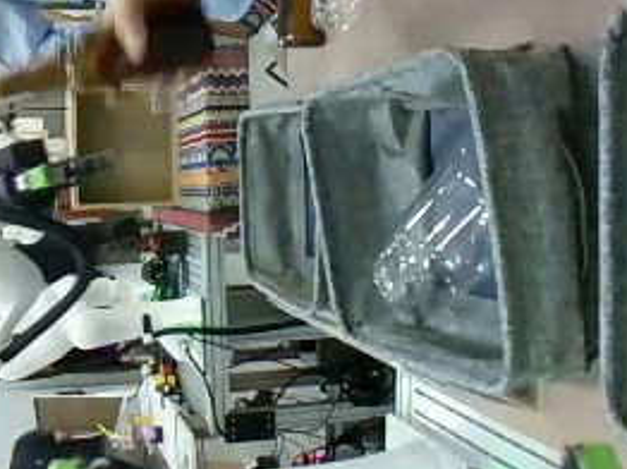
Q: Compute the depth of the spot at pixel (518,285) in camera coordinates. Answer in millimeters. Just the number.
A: 501
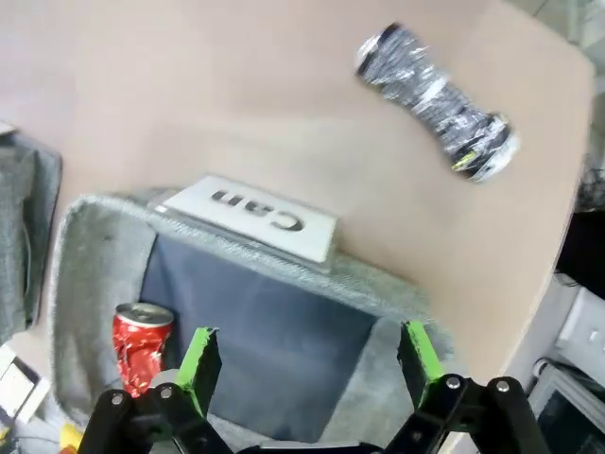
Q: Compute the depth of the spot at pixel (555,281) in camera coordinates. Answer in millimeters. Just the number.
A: 977
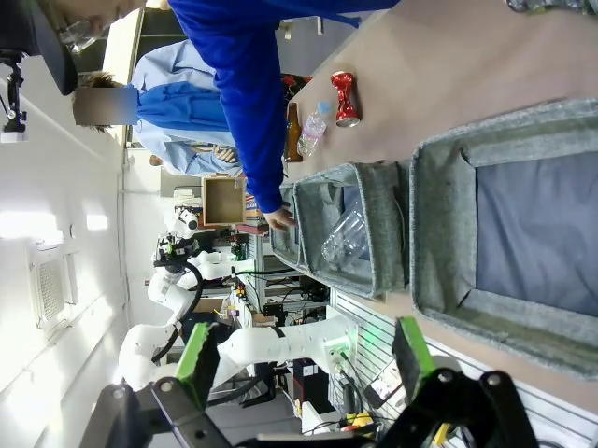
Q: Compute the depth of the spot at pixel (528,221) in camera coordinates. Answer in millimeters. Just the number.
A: 320
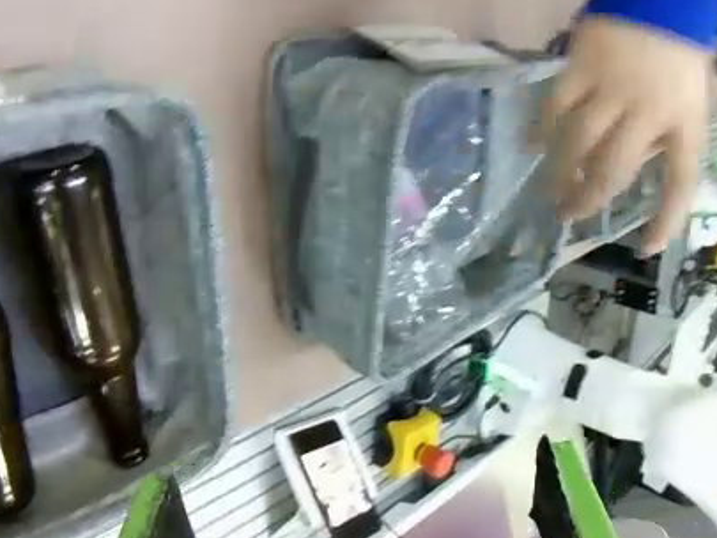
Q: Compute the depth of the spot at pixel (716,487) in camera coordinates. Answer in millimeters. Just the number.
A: 737
